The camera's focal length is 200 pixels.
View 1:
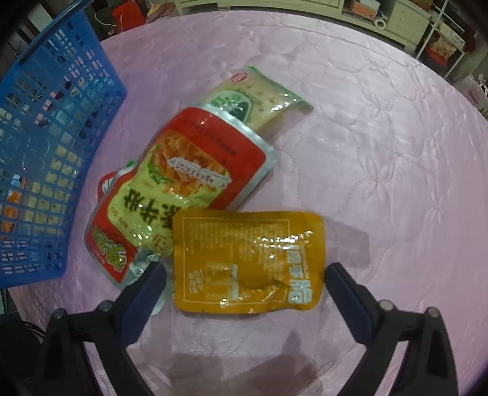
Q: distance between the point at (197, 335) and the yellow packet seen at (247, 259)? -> 5.9 cm or so.
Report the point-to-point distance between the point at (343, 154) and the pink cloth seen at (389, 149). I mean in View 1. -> approx 4.2 cm
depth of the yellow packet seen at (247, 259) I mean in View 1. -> Close to 9.5 cm.
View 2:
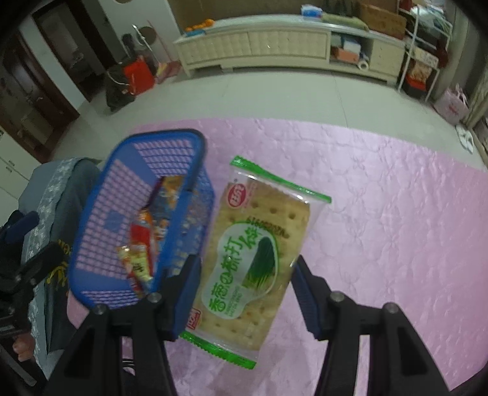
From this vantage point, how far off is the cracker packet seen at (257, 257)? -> The cracker packet seen at (257, 257) sits about 10.6 cm away.
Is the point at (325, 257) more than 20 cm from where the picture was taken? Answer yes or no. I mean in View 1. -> no
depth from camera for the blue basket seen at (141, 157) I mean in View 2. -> Maybe 32.8 cm.
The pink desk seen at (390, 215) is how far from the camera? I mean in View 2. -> Approximately 28.4 cm.
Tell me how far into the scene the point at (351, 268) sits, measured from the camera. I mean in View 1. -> Close to 9.7 cm.
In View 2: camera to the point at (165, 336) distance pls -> It's roughly 5.8 cm from the lens.
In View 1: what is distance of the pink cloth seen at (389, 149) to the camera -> Roughly 11.2 cm.
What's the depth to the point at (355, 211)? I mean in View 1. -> Maybe 10.5 cm.
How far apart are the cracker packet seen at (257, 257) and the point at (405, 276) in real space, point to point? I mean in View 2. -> 31.1 cm
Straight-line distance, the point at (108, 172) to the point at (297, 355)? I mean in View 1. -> Estimated: 18.4 cm.
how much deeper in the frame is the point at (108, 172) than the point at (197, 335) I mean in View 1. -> Something like 3.3 cm.
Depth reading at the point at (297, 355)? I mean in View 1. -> It's about 8.6 cm away.
